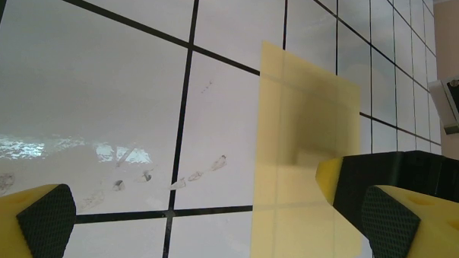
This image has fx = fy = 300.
camera depth of the yellow paper sheet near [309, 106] (cm): 28.3
L/R of the yellow paper sheet w.r.t. gripper: right
